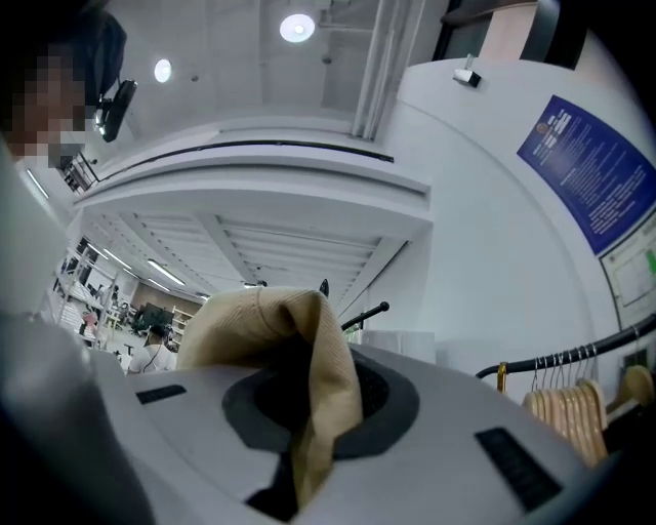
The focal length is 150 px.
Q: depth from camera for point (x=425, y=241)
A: 37.8 inches
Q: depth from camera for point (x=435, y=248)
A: 33.4 inches
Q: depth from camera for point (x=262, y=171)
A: 37.9 inches
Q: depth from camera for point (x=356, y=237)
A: 61.2 inches
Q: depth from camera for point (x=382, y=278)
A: 64.3 inches
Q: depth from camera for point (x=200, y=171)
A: 37.3 inches
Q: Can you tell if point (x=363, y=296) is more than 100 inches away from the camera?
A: No
